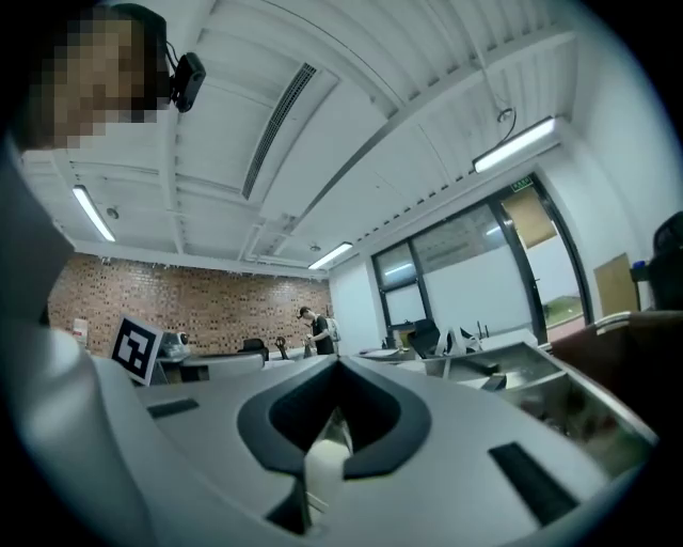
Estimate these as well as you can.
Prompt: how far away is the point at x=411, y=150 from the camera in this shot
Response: 163.7 centimeters.

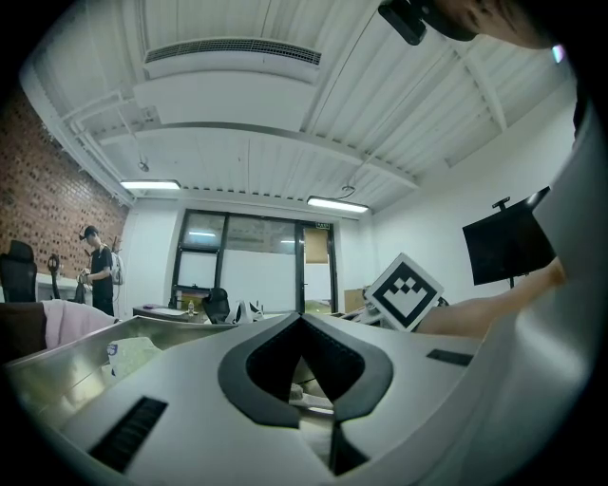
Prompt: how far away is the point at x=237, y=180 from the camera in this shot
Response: 247.8 centimeters.

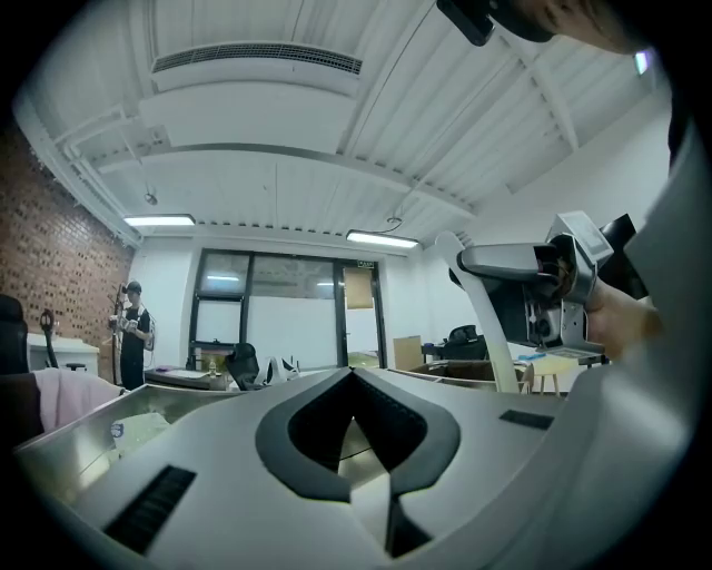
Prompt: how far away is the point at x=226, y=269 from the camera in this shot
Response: 264.3 centimeters.

